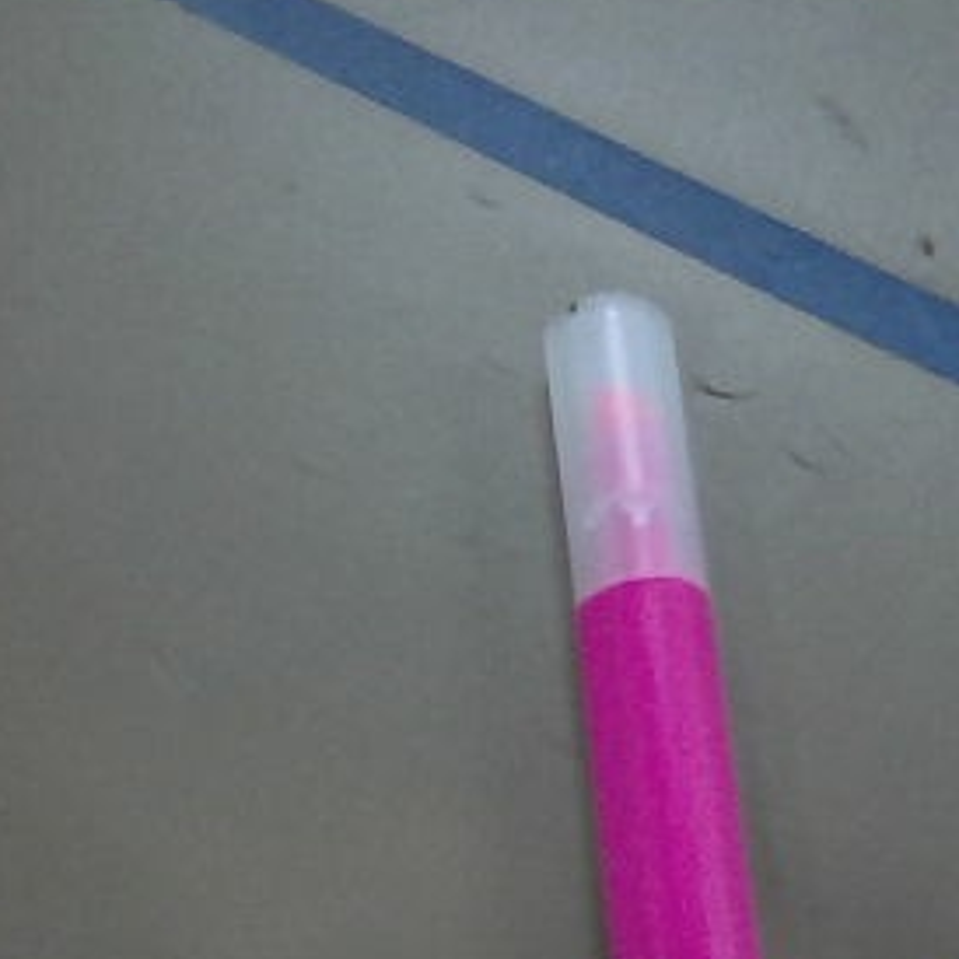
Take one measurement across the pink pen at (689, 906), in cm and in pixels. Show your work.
Real size: about 1.5 cm
Opposite edges: (607, 917), (749, 899)
Size in the image = sqrt((749 - 607)^2 + (917 - 899)^2) = 143 px
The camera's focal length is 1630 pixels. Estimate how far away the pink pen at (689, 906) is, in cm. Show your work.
Distance from the camera = focal length * real size / size in the image = 1630 * 1.5 / 143 = 17.1 cm
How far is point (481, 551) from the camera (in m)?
0.192
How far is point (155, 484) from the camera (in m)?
0.194
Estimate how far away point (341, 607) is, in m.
0.190
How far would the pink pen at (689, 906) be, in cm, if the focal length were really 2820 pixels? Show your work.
Distance from the camera = focal length * real size / size in the image = 2820 * 1.5 / 143 = 29.6 cm
